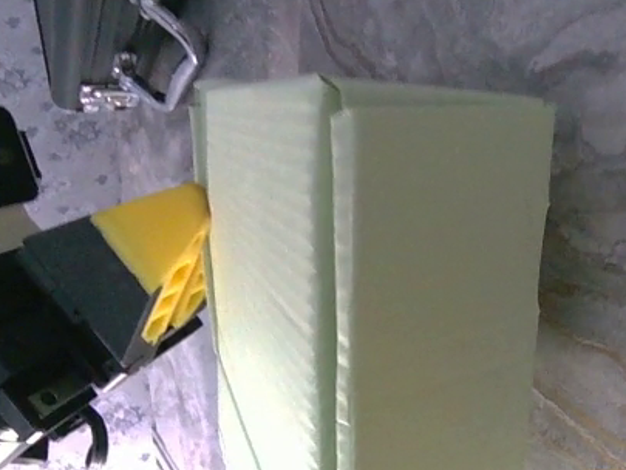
The paper box at (401,340) is at a depth of 10 cm.
Checking the point at (615,65) against the point at (167,266), the farther from the camera turns out to be the point at (167,266).
In camera coordinates, the point at (594,187) has a depth of 12 cm.
Compared with the point at (377,416), the point at (343,16) is farther from the lens by 10 cm.
The estimated depth of the point at (116,374) from the camera is 24 cm.
